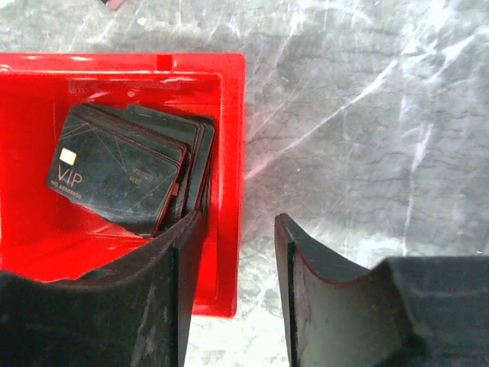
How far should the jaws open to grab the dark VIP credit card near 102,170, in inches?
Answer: 2.2 inches
